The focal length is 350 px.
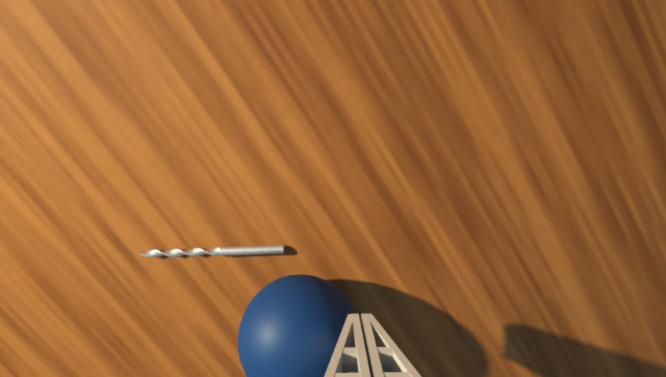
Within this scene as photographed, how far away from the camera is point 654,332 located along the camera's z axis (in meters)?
0.15

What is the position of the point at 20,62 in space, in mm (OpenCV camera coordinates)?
(-111, -45, 125)

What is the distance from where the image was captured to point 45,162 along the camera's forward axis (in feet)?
0.44

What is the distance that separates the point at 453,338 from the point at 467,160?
77 millimetres

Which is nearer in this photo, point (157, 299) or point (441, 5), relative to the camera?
point (441, 5)

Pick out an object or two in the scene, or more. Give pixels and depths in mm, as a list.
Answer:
- ball (292,327): 108 mm

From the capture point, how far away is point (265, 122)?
0.429 ft

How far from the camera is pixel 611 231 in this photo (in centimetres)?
14.2

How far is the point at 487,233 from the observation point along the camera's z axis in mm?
142

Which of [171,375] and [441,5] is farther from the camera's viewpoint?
[171,375]

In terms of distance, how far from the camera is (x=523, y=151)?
0.440 feet

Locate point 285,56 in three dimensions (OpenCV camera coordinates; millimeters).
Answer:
(-17, -47, 126)

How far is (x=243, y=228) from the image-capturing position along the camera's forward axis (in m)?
0.14

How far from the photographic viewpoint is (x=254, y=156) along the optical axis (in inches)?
5.26

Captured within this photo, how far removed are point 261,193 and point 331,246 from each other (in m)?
0.04

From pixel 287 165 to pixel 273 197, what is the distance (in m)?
0.01

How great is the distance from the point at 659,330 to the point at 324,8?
0.19 metres

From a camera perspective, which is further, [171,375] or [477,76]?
[171,375]
